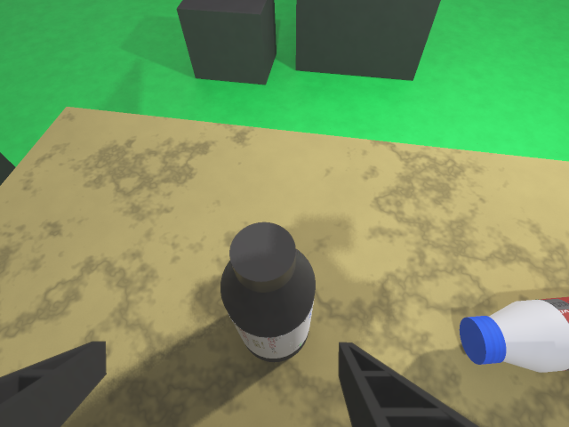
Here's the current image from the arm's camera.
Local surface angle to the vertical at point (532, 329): 69 deg
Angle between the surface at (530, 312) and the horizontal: 37 deg
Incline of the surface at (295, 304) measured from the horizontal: 62 deg
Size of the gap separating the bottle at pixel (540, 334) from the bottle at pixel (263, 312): 107 mm
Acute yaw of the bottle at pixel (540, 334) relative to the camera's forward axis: 87 deg
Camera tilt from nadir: 34 deg
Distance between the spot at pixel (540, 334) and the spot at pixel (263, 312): 177 mm
